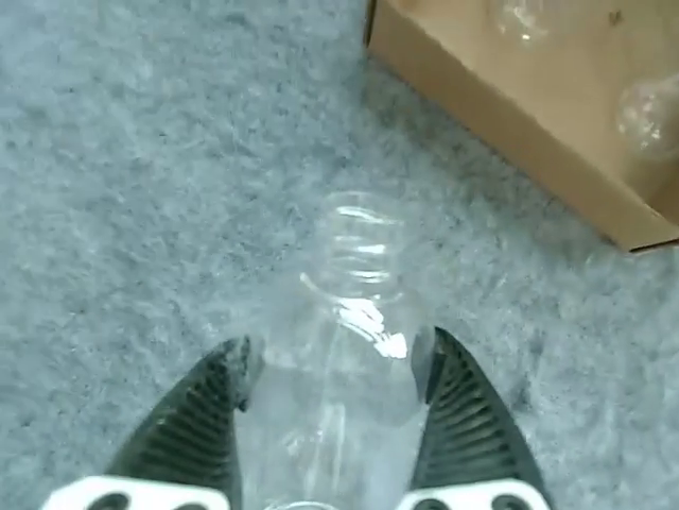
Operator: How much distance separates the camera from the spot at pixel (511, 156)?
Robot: 205 mm
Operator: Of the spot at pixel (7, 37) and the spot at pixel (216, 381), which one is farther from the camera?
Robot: The spot at pixel (7, 37)
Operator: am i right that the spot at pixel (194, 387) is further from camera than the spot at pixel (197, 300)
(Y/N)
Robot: N
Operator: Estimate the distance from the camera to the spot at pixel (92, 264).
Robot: 197 mm
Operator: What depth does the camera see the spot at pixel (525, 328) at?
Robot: 203 mm
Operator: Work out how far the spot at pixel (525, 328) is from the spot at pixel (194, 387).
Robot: 149 mm
